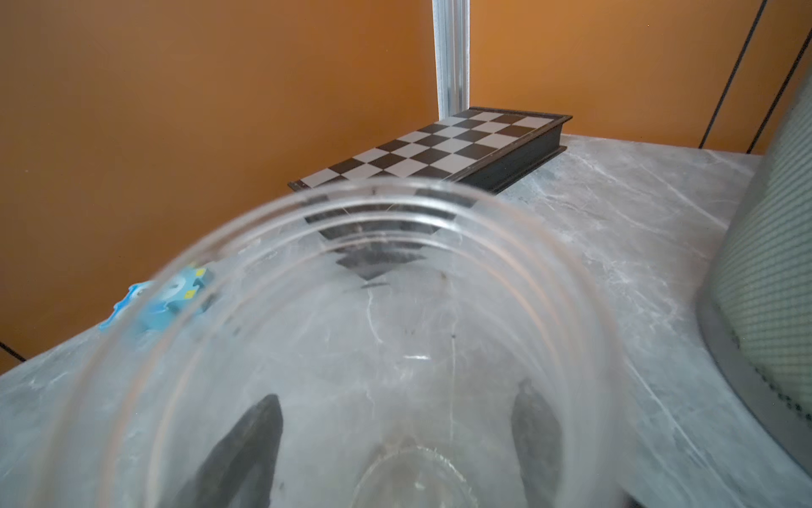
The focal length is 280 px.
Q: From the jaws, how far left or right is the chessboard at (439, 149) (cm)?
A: For the chessboard at (439, 149): 4.7 centimetres right.
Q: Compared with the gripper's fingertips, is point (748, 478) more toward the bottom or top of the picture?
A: Point (748, 478) is nearer the bottom of the picture than the gripper's fingertips.
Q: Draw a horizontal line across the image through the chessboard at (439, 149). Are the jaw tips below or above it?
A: In the image, the jaw tips are below the chessboard at (439, 149).
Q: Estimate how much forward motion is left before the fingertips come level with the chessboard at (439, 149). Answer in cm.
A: 28.5 centimetres in the pointing direction.
